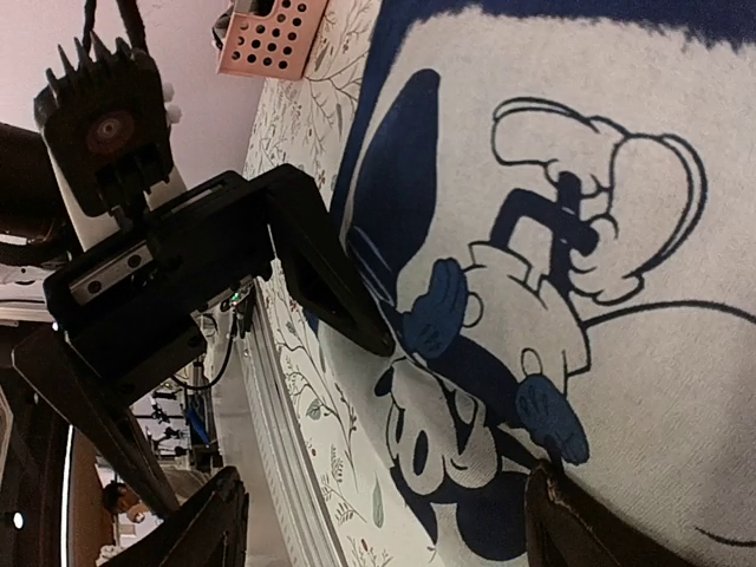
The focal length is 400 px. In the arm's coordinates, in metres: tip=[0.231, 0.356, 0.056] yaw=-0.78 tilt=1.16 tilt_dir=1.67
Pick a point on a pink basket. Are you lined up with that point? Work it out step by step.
Pink basket: at (266, 46)
Where the gripper would land if it went straight down: (472, 467)
Error right in the picture ≈ -0.198 m
Error up in the picture ≈ 0.309 m
Picture right, in the arm's axes = (cos(yaw), sin(yaw)) = (cos(-0.78), sin(-0.78)) = (0.711, -0.703)
Picture up, in the arm's axes = (-sin(yaw), cos(yaw)) = (0.703, 0.711)
Move = error right × picture right + error up × picture up = -0.198 × (0.711, -0.703) + 0.309 × (0.703, 0.711) = (0.076, 0.359) m
Target = tip + move = (0.231, 0.356) + (0.076, 0.359) = (0.307, 0.715) m
Distance to move = √(0.076² + 0.359²) = 0.367 m
Lined up (within 0.02 m)? 0.367 ≥ 0.02, so no
